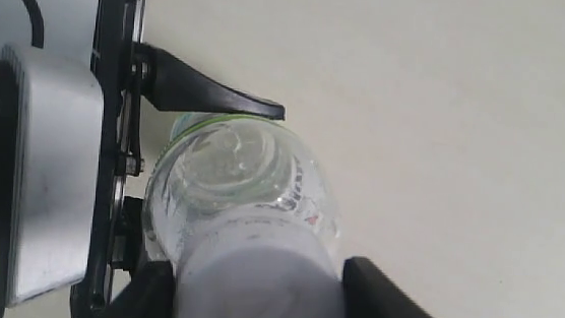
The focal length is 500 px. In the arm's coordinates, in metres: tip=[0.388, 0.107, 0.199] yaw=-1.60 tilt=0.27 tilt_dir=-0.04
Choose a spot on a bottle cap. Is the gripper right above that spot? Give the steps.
Bottle cap: at (258, 315)
Going straight down, the gripper lands at: (258, 298)
Offset right in the picture ≈ -0.001 m
Offset up in the picture ≈ 0.004 m
Picture right, in the arm's axes = (cos(yaw), sin(yaw)) = (cos(-1.60), sin(-1.60)) = (-0.029, -1.000)
Picture up, in the arm's axes = (-sin(yaw), cos(yaw)) = (1.000, -0.029)
Move = offset right · picture right + offset up · picture up = -0.001 · (-0.029, -1.000) + 0.004 · (1.000, -0.029) = (0.004, 0.001) m
Goal = tip + move = (0.388, 0.107) + (0.004, 0.001) = (0.392, 0.108) m
Distance to move = √(0.004² + 0.001²) = 0.004 m
Lined up (within 0.02 m)? 0.004 < 0.02, so yes
